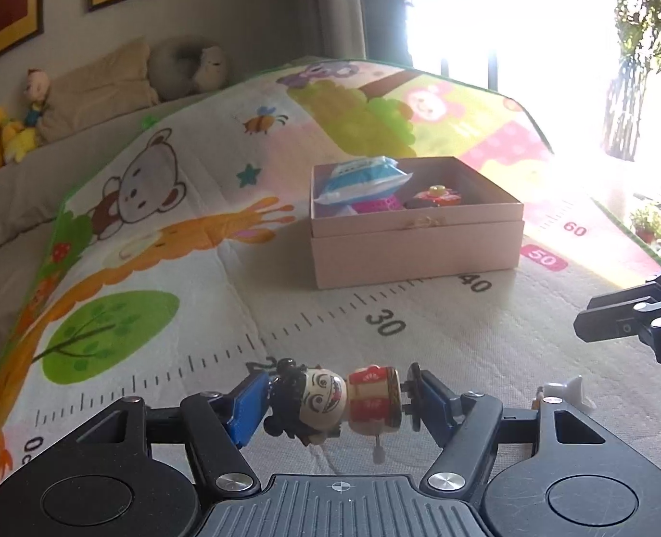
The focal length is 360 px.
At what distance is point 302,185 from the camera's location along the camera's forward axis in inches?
23.21

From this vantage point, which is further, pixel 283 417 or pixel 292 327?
pixel 292 327

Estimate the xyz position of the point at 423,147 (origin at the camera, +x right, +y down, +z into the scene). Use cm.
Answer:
(15.5, -20.6, 57.1)

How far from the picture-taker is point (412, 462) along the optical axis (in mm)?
172

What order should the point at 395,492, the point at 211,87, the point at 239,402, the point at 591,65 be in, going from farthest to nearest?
the point at 591,65
the point at 211,87
the point at 239,402
the point at 395,492

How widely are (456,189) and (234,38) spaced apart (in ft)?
4.002

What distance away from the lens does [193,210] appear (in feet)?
2.019

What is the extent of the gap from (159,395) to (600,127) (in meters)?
2.189

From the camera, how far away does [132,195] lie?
0.674m

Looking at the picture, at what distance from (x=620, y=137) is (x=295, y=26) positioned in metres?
1.635

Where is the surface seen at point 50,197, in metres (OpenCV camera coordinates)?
(-1.007, -0.274, 0.988)

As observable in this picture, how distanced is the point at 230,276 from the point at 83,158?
1052mm

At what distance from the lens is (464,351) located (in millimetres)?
241

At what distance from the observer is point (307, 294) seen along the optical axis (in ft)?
1.068

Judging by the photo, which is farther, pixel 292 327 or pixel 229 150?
pixel 229 150

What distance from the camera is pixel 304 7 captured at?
92.5 centimetres

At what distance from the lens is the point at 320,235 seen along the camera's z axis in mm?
303

